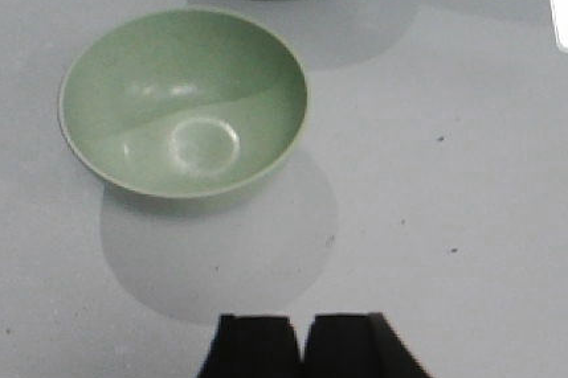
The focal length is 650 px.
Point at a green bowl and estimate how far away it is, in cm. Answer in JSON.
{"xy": [183, 105], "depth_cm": 42.6}
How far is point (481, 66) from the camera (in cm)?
45.5
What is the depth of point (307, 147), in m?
0.41
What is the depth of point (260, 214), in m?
0.38
